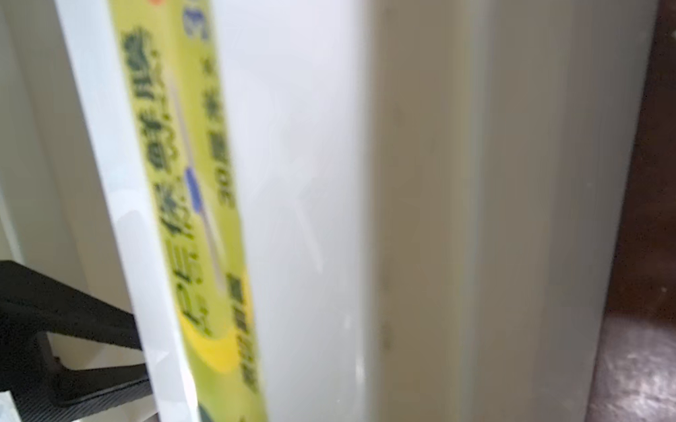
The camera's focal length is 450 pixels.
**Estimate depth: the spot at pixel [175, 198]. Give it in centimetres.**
6.9 centimetres.

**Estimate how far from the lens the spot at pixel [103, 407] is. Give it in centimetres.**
18.7 centimetres.

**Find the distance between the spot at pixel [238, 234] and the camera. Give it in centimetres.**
6.2 centimetres.

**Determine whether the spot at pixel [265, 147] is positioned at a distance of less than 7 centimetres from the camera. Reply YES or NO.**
YES.

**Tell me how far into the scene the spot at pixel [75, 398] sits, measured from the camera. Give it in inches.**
7.1 inches.

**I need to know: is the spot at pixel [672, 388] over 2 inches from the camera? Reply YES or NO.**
YES.

